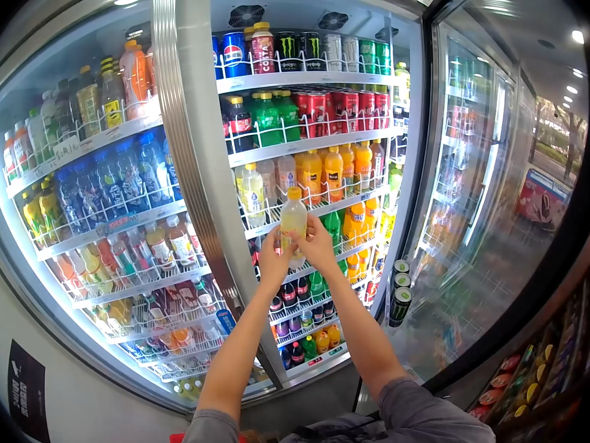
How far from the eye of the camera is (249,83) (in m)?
0.470

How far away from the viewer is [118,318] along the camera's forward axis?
0.634m

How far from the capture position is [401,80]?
674mm

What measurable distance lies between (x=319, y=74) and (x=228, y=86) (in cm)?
25.1

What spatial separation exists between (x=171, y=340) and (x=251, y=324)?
0.717 m

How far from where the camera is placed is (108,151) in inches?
16.95

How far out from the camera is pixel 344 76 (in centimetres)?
55.4

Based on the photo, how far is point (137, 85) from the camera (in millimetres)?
382

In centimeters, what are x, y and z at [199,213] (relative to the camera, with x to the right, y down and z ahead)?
(-18.1, -1.4, 40.6)

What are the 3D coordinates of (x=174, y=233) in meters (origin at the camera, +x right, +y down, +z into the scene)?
(-0.373, 0.037, 0.638)

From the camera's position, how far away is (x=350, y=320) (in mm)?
398

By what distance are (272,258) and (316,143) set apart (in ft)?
1.188

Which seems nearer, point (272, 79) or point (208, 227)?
point (208, 227)

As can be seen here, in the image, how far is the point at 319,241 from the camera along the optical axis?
47.5 cm

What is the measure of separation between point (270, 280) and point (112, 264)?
0.551 m

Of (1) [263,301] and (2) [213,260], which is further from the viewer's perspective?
(2) [213,260]

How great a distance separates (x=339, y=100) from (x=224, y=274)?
64.6 centimetres

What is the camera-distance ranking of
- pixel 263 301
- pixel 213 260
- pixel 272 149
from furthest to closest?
pixel 272 149
pixel 213 260
pixel 263 301

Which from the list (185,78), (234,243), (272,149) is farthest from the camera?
(272,149)

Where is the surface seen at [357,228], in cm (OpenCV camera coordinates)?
(27.7, 3.3, 98.7)

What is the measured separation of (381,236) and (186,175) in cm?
101.3

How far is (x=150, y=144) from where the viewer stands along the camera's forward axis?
0.478 meters

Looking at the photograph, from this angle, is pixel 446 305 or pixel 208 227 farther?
pixel 446 305
